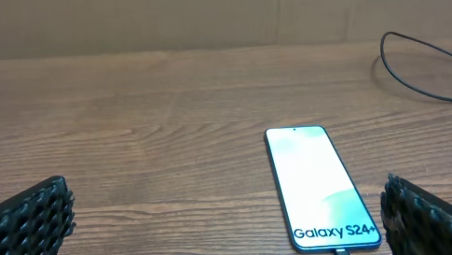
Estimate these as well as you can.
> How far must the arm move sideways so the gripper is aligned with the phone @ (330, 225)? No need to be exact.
Right by 10cm
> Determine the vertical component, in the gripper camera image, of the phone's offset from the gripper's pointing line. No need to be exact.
Down by 15cm
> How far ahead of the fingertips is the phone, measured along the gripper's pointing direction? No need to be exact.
Roughly 11cm
